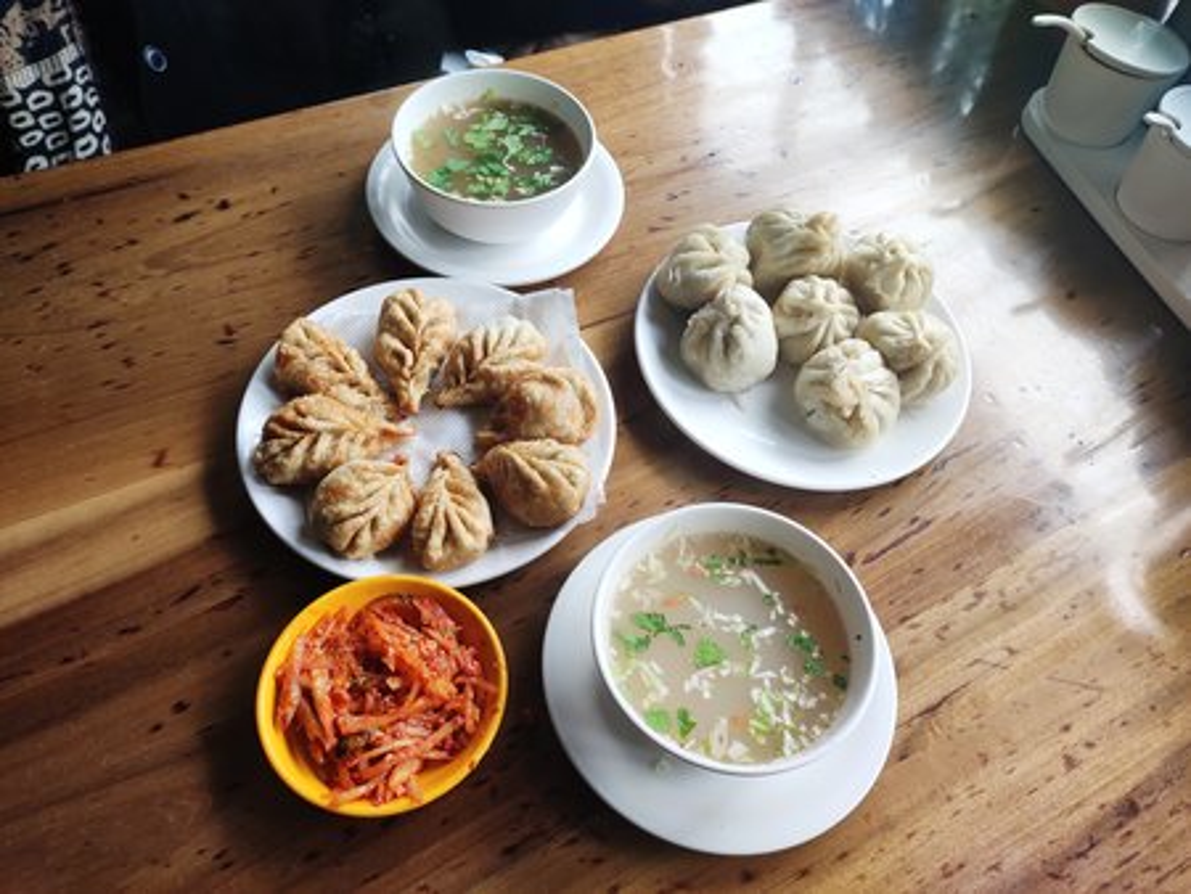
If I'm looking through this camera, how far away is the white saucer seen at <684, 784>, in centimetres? Approx. 75.3 cm.
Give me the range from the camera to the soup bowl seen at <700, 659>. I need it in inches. Approx. 30.1 in.
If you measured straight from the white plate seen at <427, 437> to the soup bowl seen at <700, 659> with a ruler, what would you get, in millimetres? Approx. 210 mm.
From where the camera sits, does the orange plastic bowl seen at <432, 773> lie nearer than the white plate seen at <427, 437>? Yes.
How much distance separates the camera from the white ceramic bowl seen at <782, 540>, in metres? Approx. 0.784 m.
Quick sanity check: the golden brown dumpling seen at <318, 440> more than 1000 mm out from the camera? No.
